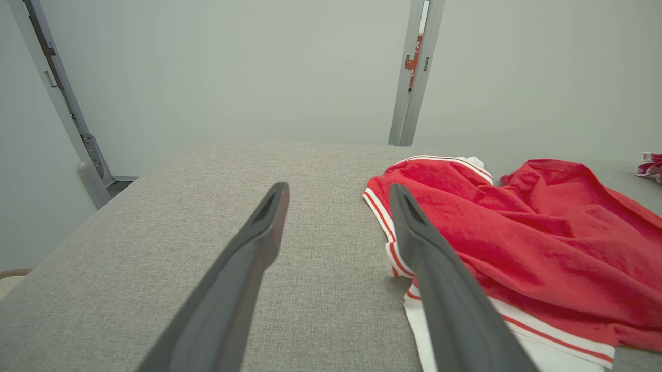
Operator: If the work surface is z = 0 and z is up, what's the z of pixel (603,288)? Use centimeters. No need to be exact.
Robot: 2 centimetres
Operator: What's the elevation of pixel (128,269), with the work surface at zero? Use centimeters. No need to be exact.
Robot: 0 centimetres
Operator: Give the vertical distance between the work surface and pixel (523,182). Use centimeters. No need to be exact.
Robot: 3 centimetres
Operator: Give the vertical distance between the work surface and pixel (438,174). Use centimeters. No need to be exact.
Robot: 4 centimetres
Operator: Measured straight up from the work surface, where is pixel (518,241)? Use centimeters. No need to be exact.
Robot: 4 centimetres
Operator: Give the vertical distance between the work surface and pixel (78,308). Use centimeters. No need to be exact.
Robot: 0 centimetres
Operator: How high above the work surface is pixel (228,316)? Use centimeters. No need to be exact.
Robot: 14 centimetres
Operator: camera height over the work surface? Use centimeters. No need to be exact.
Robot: 20 centimetres
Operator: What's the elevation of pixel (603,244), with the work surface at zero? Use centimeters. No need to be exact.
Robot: 4 centimetres
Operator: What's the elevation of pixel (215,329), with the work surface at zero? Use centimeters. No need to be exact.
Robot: 14 centimetres
